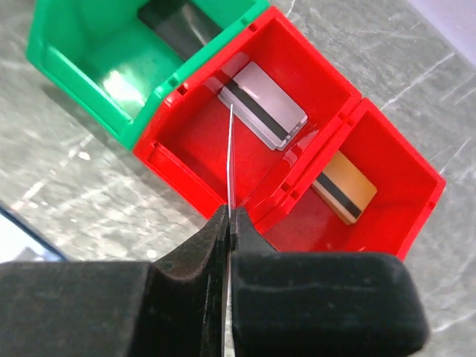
Which way the pale grey card at 263,105 moves to reach the gold-tan card at 343,187, left or right in the image: right.
In this shot, the vertical image direction of the gold-tan card at 343,187 with respect to the pale grey card at 263,105 is down.
